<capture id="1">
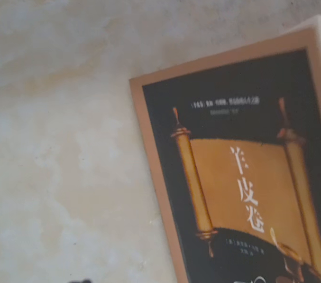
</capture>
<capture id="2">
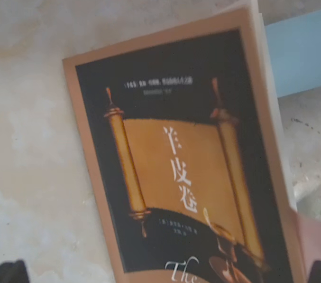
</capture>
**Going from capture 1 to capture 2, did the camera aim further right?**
yes

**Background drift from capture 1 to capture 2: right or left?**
left

